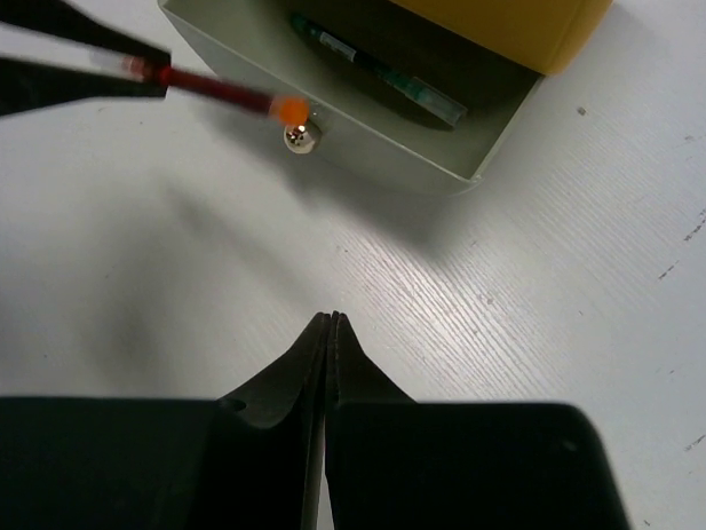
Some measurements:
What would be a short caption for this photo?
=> Robot grippers near an open drawer
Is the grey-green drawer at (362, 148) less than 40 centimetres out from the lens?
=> Yes
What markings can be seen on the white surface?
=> It has faint streaky lines and scattered small dark scuffs and specks.
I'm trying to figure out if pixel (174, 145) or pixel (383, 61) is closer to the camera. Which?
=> Pixel (383, 61)
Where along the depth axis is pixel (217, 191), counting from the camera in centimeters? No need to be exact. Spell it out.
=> Thirty-four centimetres
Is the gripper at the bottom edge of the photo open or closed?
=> Closed, with its tips together
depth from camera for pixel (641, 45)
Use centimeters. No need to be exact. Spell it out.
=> Thirty-four centimetres
